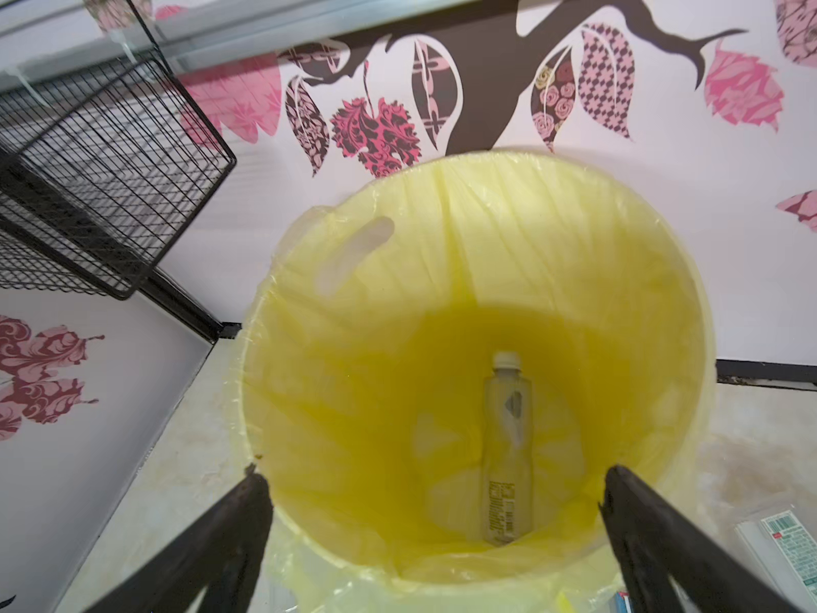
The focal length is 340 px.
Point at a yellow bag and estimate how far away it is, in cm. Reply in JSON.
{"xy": [482, 254], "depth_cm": 34.4}
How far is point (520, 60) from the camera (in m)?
0.254
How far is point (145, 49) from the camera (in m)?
0.249
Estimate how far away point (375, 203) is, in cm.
29.2
